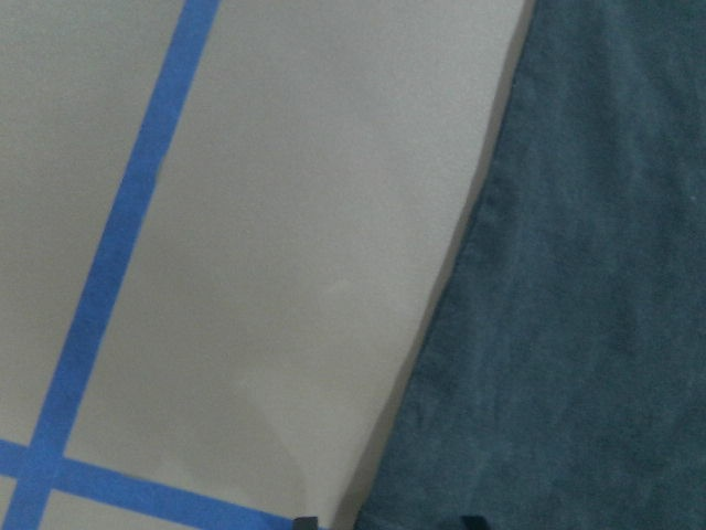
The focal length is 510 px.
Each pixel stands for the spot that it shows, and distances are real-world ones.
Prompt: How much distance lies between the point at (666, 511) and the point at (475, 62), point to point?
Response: about 16 centimeters

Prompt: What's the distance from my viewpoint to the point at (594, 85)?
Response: about 17 centimeters

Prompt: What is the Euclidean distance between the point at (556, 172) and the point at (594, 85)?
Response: about 3 centimeters

